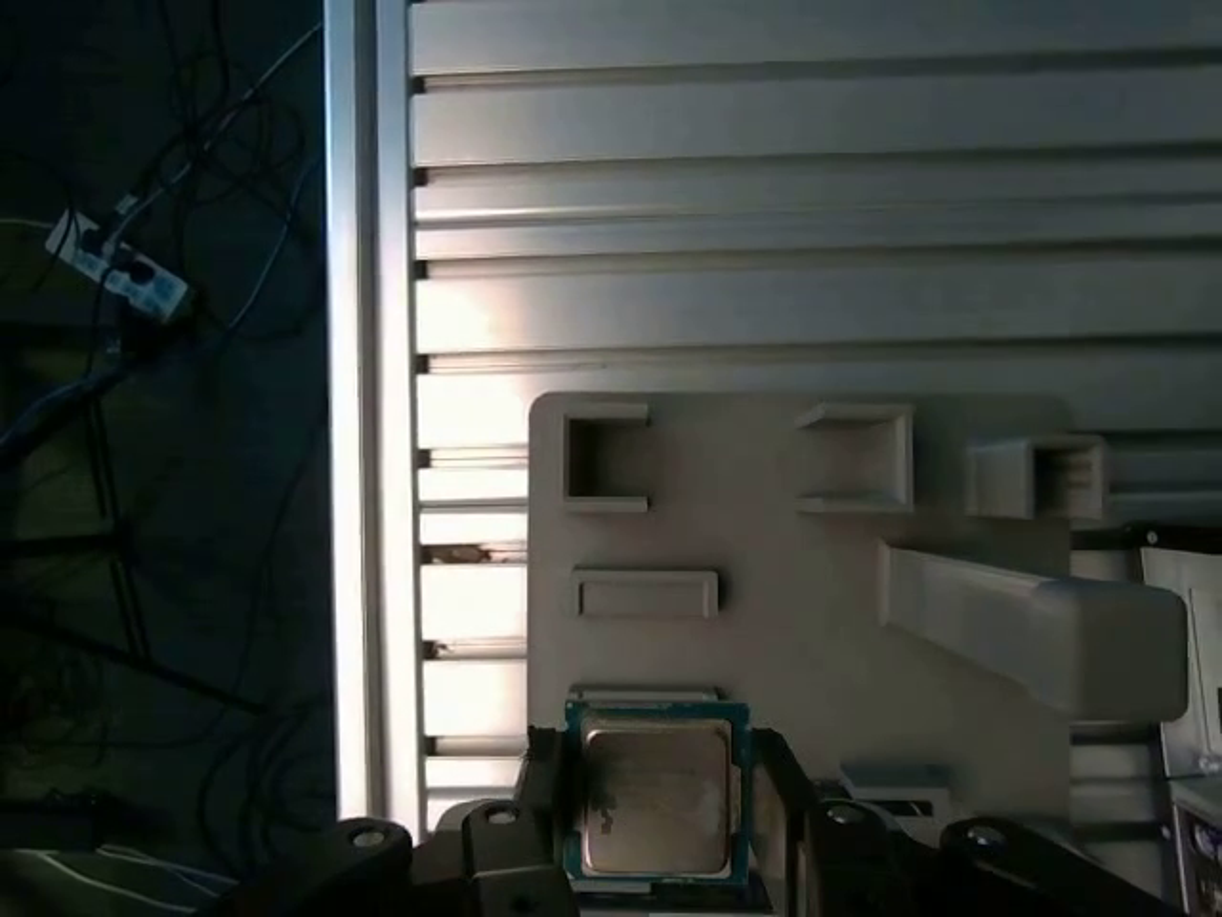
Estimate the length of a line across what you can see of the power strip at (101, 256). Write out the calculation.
Real span ~ 23.7 cm
Endpoints: (56, 227), (182, 310)
Apparent span = sqrt((182 - 56)**2 + (310 - 227)**2) = 151 px
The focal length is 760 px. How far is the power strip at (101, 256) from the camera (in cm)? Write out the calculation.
Distance = focal length * real span / apparent span = 760 * 23.7 / 151 = 119.3 cm
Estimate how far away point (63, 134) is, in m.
1.18
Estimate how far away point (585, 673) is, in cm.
30.3
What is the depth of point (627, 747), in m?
0.15
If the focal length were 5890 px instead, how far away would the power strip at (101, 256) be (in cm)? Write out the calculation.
Distance = focal length * real span / apparent span = 5890 * 23.7 / 151 = 924.5 cm
